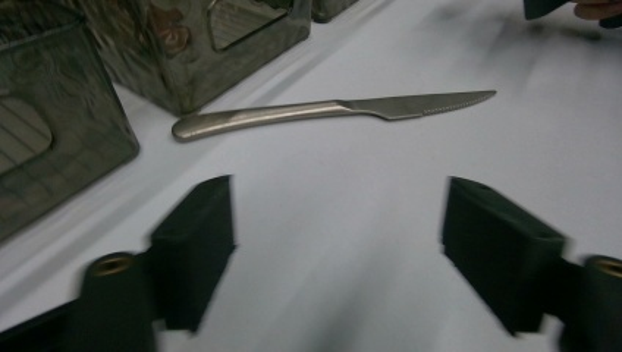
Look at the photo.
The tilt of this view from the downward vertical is 40 degrees.
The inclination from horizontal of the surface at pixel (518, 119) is 0 degrees.
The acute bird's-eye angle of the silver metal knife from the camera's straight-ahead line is 74 degrees.
